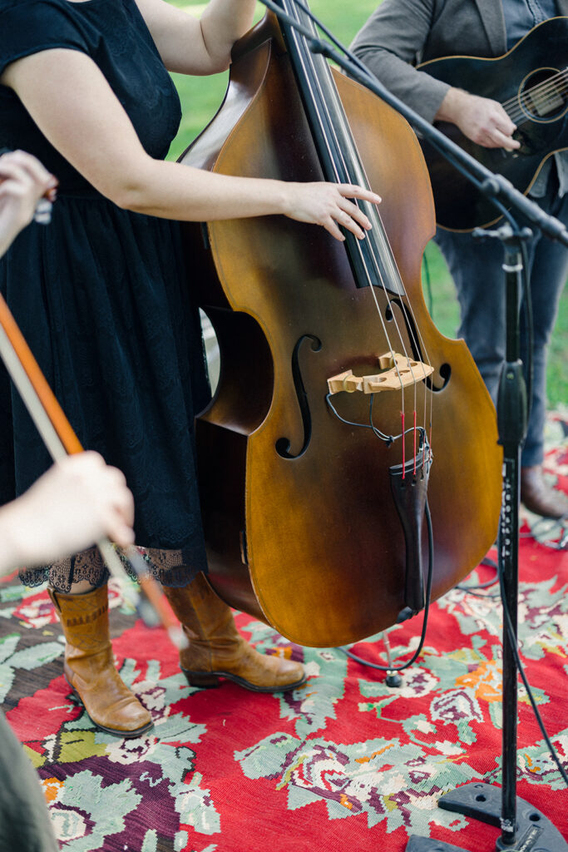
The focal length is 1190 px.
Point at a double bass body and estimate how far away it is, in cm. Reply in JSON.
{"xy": [285, 360], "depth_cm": 193.4}
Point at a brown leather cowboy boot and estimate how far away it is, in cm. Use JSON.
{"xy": [97, 664], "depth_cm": 218.6}
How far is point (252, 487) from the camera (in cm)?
189.9
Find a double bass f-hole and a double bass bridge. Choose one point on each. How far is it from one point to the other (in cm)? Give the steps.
Double bass f-hole: at (300, 399), depth ~ 194.4 cm
Double bass bridge: at (382, 379), depth ~ 196.3 cm
Gap across the image ~ 14.0 cm
Depth gap = 196.3 - 194.4 = 1.9 cm
Total distance = sqrt(gap across the image**2 + depth gap**2) = sqrt(14.0**2 + 1.9**2) = 14.1 cm
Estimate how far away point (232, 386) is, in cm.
202.1
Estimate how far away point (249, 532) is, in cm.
190.1
